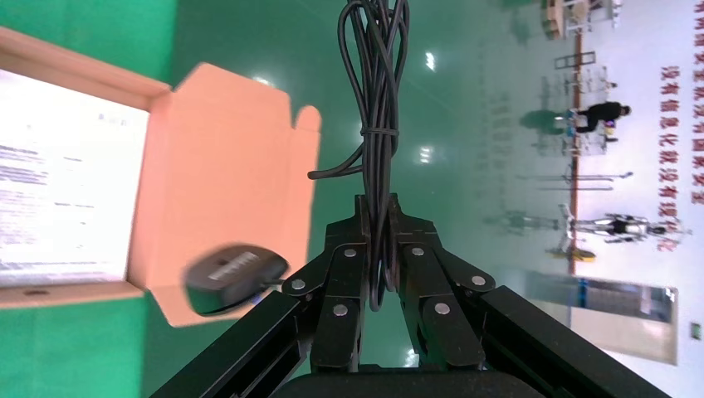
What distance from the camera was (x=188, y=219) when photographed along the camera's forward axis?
0.466 metres

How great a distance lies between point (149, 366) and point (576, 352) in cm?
54.5

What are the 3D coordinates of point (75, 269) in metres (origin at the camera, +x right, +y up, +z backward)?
(-0.316, -0.075, -0.406)

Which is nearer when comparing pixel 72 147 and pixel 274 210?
pixel 72 147

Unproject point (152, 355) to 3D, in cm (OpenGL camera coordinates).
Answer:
(-27.0, -20.4, -48.0)

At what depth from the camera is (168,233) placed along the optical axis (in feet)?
1.467

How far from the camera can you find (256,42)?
0.604 metres

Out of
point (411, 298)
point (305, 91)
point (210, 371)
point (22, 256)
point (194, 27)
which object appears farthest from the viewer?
point (305, 91)

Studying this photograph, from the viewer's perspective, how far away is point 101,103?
0.422m

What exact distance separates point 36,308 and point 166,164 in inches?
7.97

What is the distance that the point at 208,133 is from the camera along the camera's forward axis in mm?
486

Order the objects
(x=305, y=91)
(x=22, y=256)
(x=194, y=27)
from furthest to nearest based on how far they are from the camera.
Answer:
(x=305, y=91), (x=194, y=27), (x=22, y=256)

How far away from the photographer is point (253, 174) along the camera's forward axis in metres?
0.537

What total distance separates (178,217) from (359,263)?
1.356ft

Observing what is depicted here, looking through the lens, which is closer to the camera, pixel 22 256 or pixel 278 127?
pixel 22 256

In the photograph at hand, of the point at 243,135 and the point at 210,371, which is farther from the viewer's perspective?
the point at 243,135

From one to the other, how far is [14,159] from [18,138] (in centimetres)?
2.2

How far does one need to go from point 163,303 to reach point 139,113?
24.2 centimetres

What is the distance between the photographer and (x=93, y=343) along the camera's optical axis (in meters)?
0.425

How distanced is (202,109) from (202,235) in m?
0.167

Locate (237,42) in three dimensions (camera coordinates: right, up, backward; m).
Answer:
(-0.186, 0.256, -0.574)

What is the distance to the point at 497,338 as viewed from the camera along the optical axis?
92 mm

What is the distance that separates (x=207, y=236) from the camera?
0.486m
